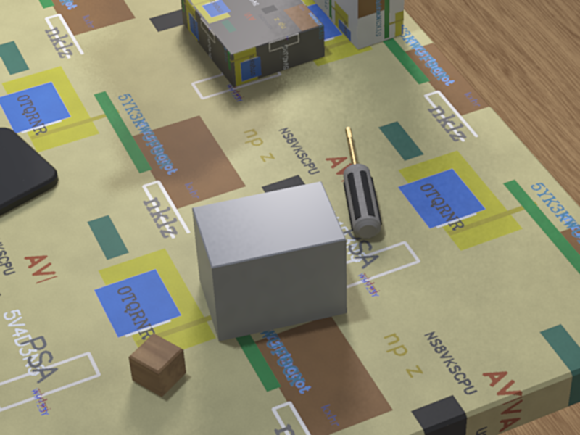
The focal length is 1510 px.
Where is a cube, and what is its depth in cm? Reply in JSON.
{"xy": [157, 365], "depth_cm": 81.1}
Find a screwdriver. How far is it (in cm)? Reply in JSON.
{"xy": [360, 196], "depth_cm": 90.9}
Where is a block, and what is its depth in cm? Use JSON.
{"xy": [271, 260], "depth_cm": 81.8}
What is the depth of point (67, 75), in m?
1.033
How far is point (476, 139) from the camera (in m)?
0.970
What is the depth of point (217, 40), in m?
1.012
